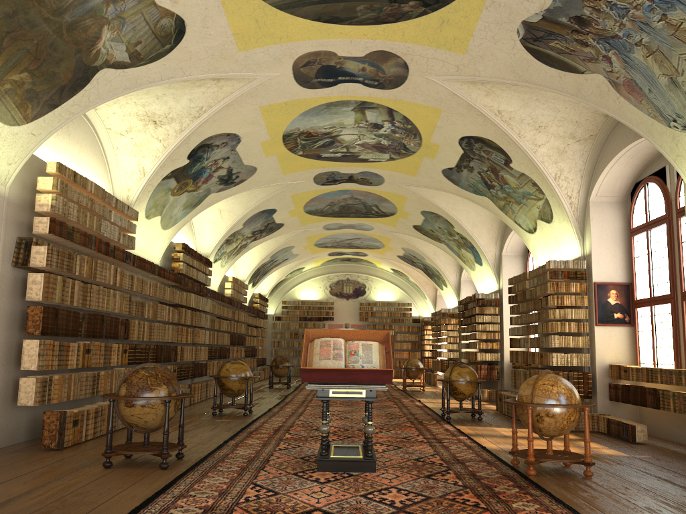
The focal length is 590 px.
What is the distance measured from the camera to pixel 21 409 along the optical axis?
10.3m

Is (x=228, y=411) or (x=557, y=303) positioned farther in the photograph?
(x=228, y=411)

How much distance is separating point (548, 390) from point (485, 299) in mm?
15760

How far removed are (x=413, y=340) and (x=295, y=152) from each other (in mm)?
23248

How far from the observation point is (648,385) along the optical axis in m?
12.8

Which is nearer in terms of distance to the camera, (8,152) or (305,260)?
(8,152)

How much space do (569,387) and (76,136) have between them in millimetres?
10421

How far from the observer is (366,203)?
2345 centimetres

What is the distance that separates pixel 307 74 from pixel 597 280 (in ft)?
26.2

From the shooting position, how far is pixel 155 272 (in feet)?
50.3

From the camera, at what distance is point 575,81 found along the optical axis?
10282 millimetres

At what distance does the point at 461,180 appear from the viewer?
1749 cm

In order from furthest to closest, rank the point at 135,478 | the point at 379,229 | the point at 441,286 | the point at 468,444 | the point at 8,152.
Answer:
1. the point at 441,286
2. the point at 379,229
3. the point at 468,444
4. the point at 8,152
5. the point at 135,478

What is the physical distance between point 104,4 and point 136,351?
8038mm

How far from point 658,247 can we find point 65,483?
38.4 ft

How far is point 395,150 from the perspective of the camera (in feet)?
55.9

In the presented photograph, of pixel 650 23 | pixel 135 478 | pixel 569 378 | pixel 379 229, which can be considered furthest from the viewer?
pixel 379 229

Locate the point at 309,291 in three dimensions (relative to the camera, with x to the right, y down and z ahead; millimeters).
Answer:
(-2204, 1503, 39472)

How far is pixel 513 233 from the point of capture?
813 inches

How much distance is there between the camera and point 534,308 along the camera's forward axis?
1493cm

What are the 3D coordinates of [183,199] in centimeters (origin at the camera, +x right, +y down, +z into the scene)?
(-442, -193, 1643)

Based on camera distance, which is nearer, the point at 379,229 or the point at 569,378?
the point at 569,378

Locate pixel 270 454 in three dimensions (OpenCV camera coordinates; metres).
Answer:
(-1.13, 2.92, 9.31)
